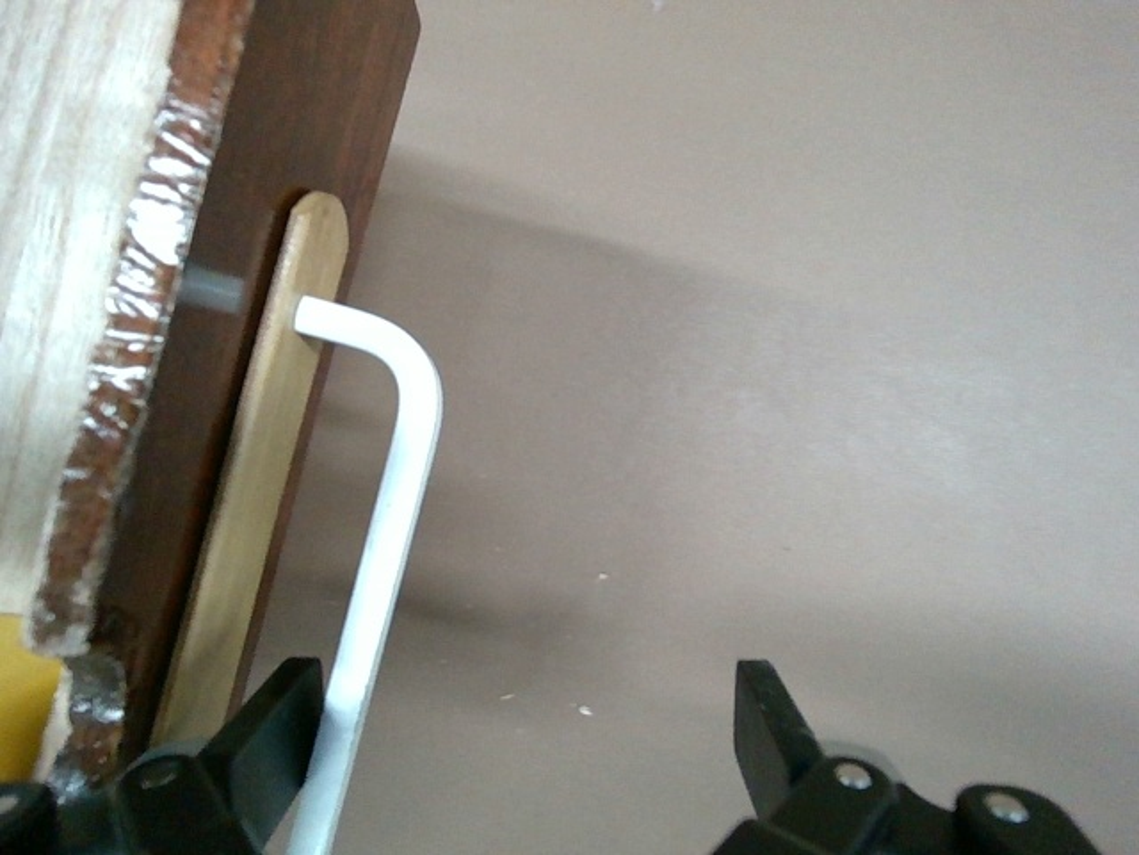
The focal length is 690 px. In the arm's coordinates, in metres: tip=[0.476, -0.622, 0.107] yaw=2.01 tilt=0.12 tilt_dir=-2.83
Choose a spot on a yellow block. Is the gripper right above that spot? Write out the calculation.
Yellow block: at (29, 677)
Spot straight below the gripper: (546, 597)
Offset right in the picture ≈ -0.115 m
Offset up in the picture ≈ 0.009 m, after correcting for the viewing angle (in raw pixels, the point is below the landing spot)
Picture right, in the arm's axes = (cos(yaw), sin(yaw)) = (cos(2.01), sin(2.01)) = (-0.425, 0.905)
Picture up, in the arm's axes = (-sin(yaw), cos(yaw)) = (-0.905, -0.425)
Move = offset right · picture right + offset up · picture up = -0.115 · (-0.425, 0.905) + 0.009 · (-0.905, -0.425) = (0.041, -0.108) m
Goal = tip + move = (0.476, -0.622) + (0.041, -0.108) = (0.517, -0.730) m
Distance to move = √(0.041² + (-0.108)²) = 0.116 m
Lined up (within 0.02 m)? 0.116 ≥ 0.02, so no
